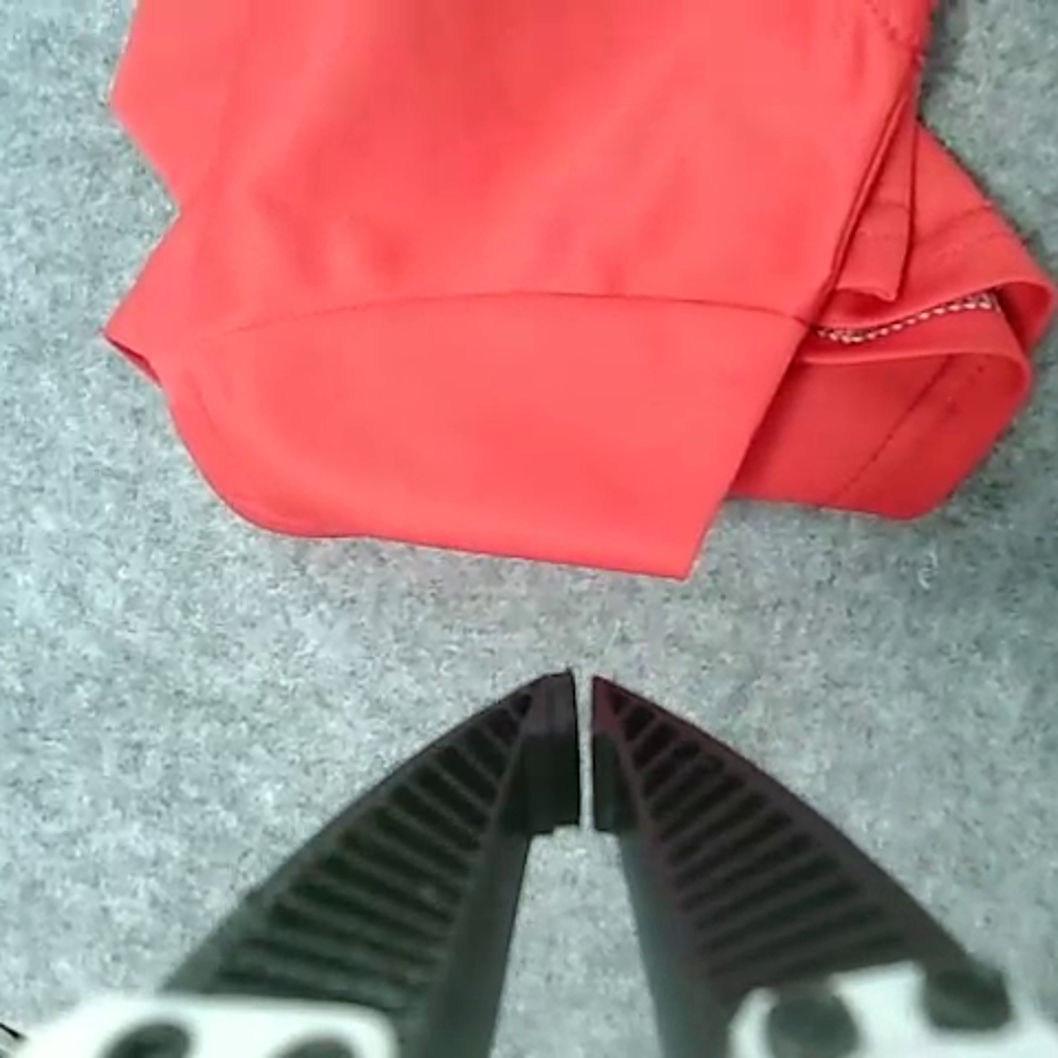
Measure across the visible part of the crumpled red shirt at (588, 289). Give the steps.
Actual size ≈ 18.6 cm
Edge pixels: (131, 289), (1052, 289)
Apparent size = 1052 - 131 = 921 px
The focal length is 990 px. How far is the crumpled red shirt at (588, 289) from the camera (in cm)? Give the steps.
Distance = focal length * actual size / apparent size = 990 * 18.6 / 921 = 20.0 cm
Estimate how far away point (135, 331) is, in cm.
21.0
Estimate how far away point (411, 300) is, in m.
0.199
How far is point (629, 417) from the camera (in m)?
0.186
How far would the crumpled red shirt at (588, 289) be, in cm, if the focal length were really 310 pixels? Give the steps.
Distance = focal length * actual size / apparent size = 310 * 18.6 / 921 = 6.3 cm
